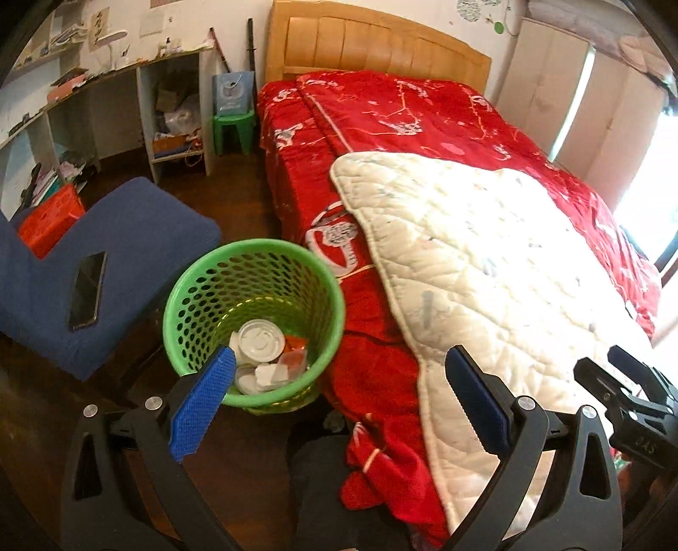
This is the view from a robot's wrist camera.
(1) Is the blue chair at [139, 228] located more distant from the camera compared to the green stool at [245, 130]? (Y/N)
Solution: N
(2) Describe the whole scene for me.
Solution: This is a bedroom with a wooden-headboard bed, covered in red patterned bedding with a cream quilted cover on top. To the left are a dark blue chair holding a phone and a red item, and a cluttered desk with shelves behind it. A green basket with some pale items inside stands on the dark floor, and black gripper parts show along the bottom of the picture.
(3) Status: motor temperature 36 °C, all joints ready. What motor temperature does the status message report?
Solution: The motor temperature is reported as 36 °C.
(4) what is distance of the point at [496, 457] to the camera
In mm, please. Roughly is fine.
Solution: The depth is 189 millimetres.
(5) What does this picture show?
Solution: It shows a bedroom with a red-covered bed, a blue chair and a green basket, seen from behind black gripper jaws.
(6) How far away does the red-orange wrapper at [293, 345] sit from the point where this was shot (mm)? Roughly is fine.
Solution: Approximately 499 millimetres.
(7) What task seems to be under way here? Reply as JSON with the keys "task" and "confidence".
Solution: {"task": "tidying a bedroom, possibly putting rubbish into a basket", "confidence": "low"}
